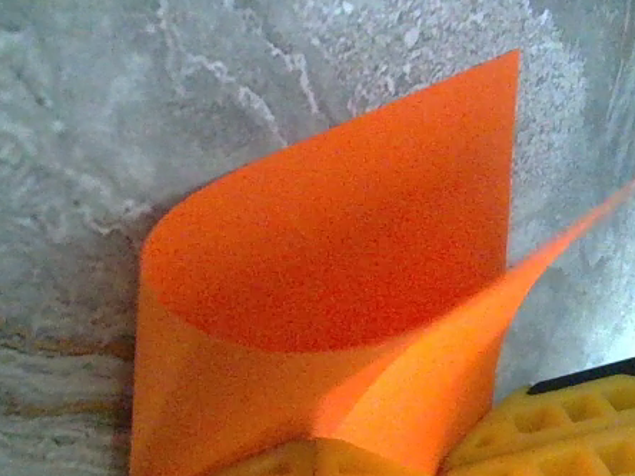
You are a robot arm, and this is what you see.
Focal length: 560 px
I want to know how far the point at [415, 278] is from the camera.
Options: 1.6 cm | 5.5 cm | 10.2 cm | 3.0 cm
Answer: 10.2 cm
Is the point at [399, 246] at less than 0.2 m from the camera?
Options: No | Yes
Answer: Yes
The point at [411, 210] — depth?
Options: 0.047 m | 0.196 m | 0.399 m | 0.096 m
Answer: 0.096 m
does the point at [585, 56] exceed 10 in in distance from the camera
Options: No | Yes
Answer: No
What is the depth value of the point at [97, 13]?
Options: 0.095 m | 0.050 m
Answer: 0.050 m
